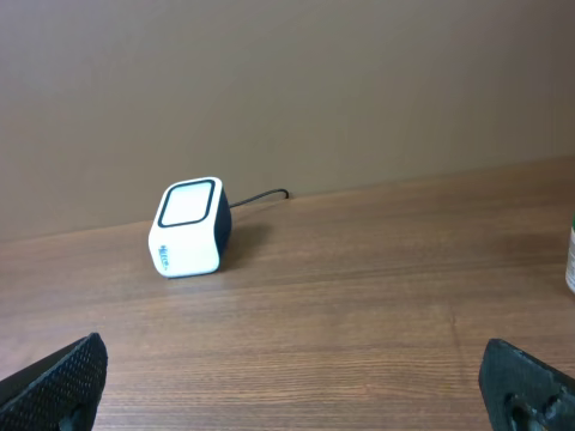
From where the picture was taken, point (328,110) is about 22.4in away.
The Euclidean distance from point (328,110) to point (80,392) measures 20.9in.
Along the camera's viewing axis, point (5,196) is 28.2in out.
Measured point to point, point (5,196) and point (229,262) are 19.6in apart.
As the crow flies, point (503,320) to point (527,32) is 15.2in.
